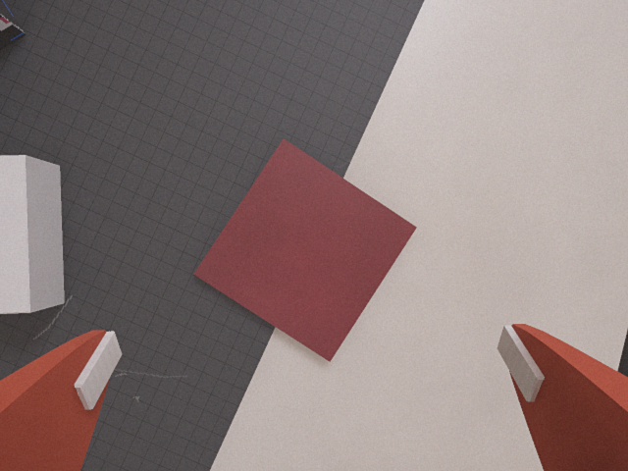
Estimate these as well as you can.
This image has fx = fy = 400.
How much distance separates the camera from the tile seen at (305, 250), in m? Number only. 0.19
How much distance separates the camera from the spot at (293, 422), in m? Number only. 0.20
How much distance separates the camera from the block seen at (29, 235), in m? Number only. 0.17
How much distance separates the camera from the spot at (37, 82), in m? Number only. 0.19
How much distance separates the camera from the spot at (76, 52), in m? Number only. 0.19
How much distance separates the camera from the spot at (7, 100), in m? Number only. 0.19
